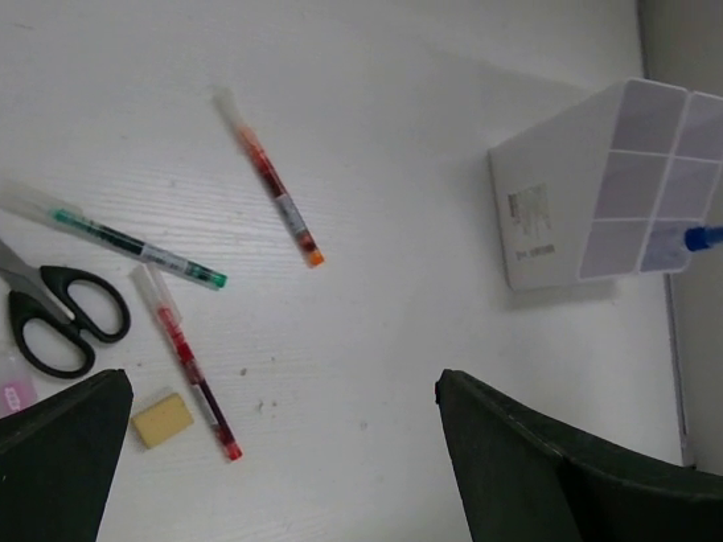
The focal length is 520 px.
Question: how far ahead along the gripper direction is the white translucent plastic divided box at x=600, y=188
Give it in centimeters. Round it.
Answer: 26 cm

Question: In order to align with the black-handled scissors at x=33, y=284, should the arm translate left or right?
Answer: Left

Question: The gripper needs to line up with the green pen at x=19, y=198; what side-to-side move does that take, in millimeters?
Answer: 160 mm to the left

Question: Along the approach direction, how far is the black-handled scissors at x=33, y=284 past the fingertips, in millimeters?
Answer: 124 mm

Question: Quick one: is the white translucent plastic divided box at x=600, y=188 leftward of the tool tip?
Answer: No

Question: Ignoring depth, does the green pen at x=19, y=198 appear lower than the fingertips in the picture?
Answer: No

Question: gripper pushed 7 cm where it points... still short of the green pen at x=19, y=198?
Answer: Yes

